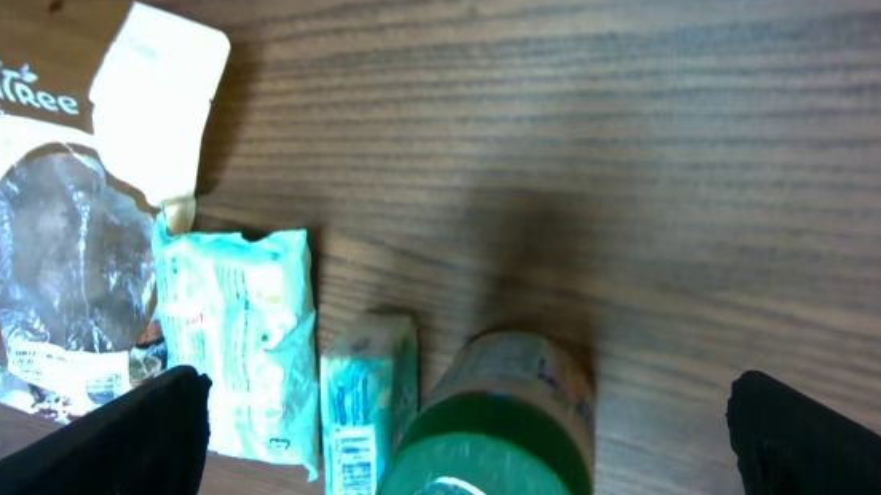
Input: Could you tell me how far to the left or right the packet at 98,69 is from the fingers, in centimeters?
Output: The TCP must translate sideways to align with the packet at 98,69, by 15.6 cm left.
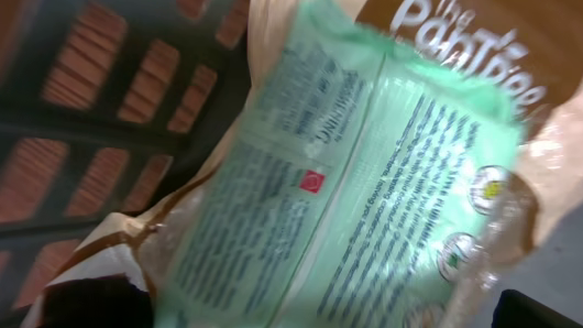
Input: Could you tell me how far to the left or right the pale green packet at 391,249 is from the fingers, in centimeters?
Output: The TCP must translate sideways to align with the pale green packet at 391,249, by 1.9 cm right.
